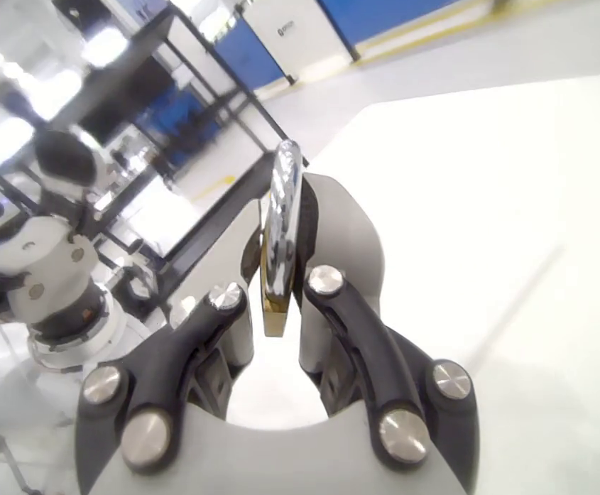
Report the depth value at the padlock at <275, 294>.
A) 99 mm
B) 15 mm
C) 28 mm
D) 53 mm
A) 99 mm
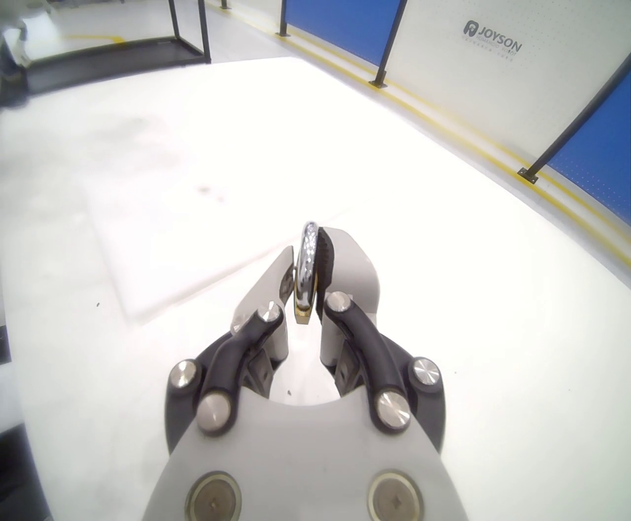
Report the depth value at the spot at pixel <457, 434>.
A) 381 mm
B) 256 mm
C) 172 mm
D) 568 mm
C) 172 mm
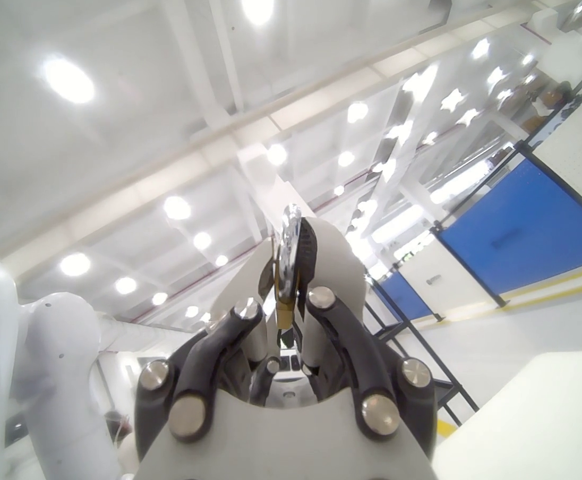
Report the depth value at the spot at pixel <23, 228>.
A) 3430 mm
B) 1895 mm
A) 3430 mm
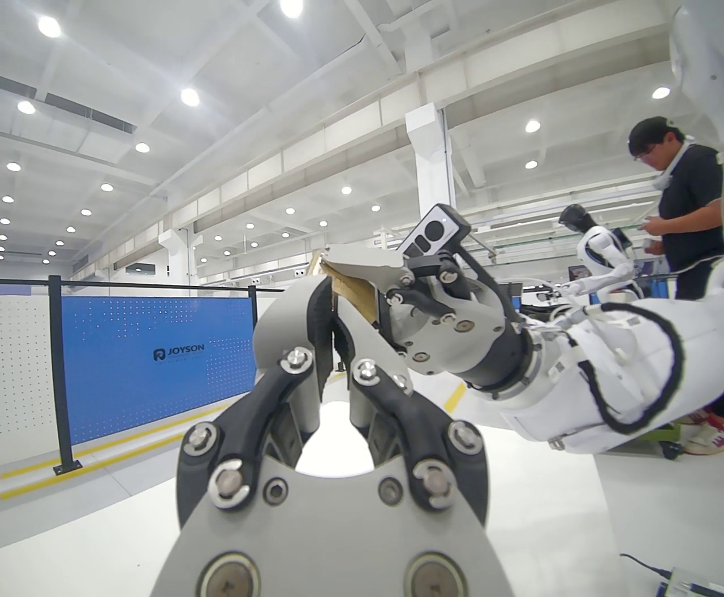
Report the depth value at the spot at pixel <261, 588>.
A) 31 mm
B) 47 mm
B) 47 mm
